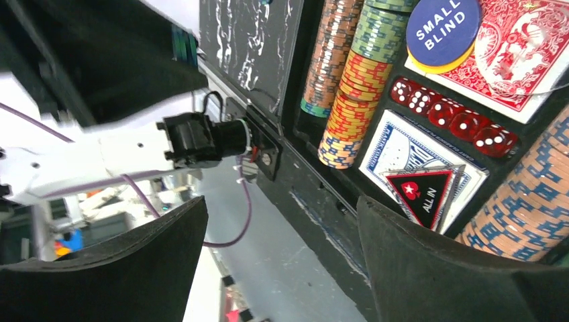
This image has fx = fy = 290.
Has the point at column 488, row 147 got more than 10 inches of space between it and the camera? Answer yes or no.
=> no
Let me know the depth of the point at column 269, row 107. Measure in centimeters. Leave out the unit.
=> 45.2
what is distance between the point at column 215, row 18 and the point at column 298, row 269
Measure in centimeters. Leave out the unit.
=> 48.4
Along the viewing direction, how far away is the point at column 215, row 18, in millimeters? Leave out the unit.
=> 555
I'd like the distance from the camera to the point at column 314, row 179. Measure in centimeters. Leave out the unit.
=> 39.7
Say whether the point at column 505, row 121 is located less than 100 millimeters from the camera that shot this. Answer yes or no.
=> no
